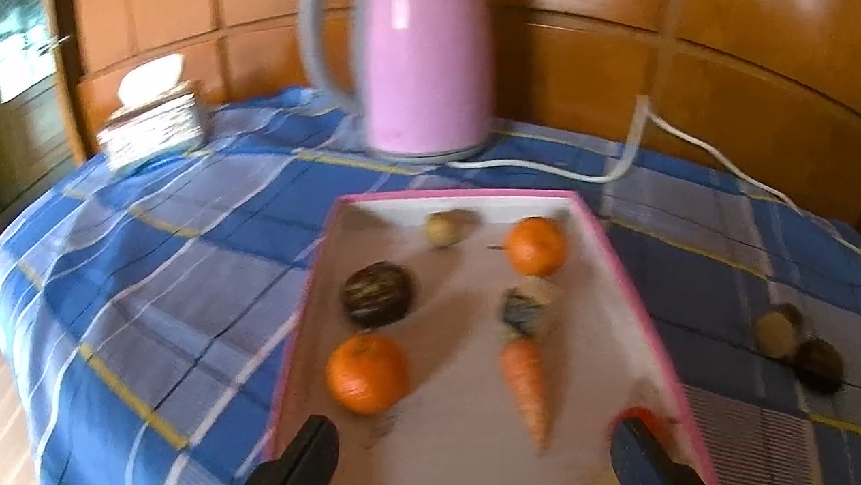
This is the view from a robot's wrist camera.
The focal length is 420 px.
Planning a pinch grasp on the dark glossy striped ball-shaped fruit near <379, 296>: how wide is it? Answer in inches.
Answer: 1.8
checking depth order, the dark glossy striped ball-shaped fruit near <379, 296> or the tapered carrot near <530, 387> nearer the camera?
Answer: tapered carrot
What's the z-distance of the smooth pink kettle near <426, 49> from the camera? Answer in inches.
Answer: 13.3
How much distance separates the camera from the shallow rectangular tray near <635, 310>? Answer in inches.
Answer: 9.0
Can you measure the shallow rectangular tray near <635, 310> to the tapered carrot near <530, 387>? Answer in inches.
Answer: 3.1
